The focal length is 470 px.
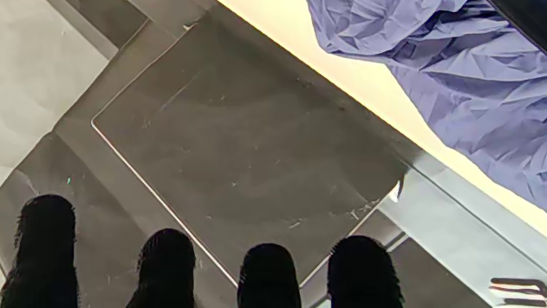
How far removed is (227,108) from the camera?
1.817 ft

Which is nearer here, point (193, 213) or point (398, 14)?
point (398, 14)

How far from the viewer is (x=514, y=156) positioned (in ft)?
0.994

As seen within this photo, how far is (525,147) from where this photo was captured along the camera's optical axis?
0.966 feet

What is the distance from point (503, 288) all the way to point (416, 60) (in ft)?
0.928

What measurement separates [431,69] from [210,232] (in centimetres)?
31.1

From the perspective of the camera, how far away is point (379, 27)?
0.894 feet

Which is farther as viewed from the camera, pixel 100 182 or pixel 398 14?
pixel 100 182

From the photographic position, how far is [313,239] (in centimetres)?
50.3

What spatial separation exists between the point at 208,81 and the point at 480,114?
33.7 centimetres

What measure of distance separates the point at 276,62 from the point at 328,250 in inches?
8.27

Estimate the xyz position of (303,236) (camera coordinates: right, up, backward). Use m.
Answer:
(0.026, -0.081, -0.504)

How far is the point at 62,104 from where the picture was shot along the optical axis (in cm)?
63.0

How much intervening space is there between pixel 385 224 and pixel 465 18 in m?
0.293

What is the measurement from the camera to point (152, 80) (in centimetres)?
58.8

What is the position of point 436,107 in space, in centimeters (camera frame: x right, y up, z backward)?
(10.1, 3.2, -33.3)

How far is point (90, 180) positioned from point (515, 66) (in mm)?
476

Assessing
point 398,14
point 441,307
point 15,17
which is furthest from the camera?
point 15,17

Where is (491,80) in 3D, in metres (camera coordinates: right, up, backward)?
(0.111, 0.040, -0.274)

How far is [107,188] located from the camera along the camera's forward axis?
56.4cm

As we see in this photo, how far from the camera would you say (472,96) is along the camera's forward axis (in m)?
0.296

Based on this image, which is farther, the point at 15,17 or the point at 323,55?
the point at 15,17

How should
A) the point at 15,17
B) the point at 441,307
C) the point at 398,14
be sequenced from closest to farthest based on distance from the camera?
the point at 398,14
the point at 441,307
the point at 15,17
